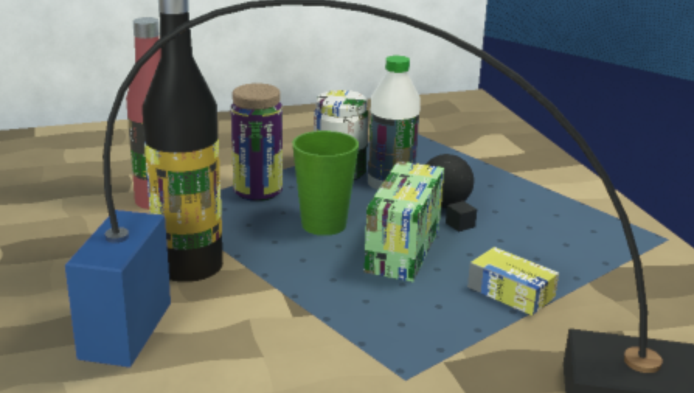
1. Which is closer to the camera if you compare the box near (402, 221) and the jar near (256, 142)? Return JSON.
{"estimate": "box"}
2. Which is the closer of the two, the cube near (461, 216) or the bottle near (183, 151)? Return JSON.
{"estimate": "bottle"}
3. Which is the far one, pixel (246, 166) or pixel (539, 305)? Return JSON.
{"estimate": "pixel (246, 166)"}
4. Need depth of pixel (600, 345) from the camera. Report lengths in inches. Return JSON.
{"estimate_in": 30.6}
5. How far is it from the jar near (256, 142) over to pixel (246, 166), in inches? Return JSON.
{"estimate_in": 1.5}
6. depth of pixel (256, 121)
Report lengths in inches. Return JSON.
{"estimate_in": 41.1}
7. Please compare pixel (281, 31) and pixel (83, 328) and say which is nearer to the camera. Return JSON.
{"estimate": "pixel (83, 328)"}
